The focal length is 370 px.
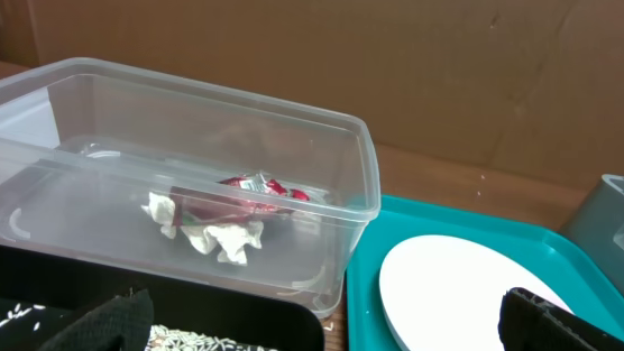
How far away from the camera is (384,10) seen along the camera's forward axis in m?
0.53

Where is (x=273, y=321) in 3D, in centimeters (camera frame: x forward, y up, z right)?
(25.2, -10.0, -2.6)

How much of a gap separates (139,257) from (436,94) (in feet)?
1.58

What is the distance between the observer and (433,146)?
625 millimetres

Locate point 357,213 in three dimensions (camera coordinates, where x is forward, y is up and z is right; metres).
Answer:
(0.251, -0.026, 0.032)

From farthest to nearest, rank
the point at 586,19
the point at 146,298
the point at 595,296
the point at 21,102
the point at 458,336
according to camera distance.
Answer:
1. the point at 586,19
2. the point at 595,296
3. the point at 21,102
4. the point at 458,336
5. the point at 146,298

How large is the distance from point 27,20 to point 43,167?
20.02 inches

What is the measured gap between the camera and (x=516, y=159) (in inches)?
24.56

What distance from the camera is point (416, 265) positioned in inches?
13.72

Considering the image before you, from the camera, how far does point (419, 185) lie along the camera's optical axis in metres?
0.53

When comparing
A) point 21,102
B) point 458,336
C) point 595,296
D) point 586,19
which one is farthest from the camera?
point 586,19

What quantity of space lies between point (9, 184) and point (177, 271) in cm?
13.3

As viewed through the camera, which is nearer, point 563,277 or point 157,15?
point 563,277

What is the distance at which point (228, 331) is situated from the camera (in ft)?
0.85

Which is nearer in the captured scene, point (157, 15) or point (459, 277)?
point (459, 277)

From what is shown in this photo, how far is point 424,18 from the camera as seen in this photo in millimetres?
524

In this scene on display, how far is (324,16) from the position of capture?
0.54 metres

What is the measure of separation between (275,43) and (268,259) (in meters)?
0.38

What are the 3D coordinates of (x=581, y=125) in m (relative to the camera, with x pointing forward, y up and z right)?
(0.582, 0.084, 0.450)

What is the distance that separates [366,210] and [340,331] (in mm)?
107

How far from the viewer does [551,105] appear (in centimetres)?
57.1

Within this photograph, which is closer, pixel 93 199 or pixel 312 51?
pixel 93 199

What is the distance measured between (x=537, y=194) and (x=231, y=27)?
1.840ft
